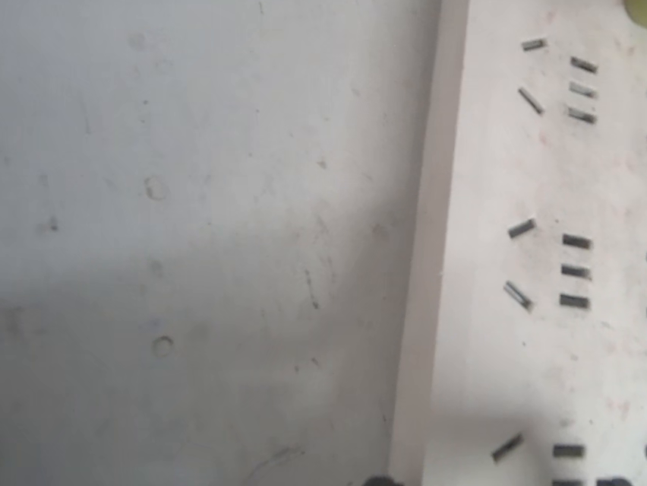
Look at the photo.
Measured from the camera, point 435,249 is 103 millimeters away.
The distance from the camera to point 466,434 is 96 millimeters.
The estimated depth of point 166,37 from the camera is 119 millimeters.
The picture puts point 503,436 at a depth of 97 millimeters.
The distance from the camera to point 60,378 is 109 millimeters.
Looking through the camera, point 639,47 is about 114 millimeters away.
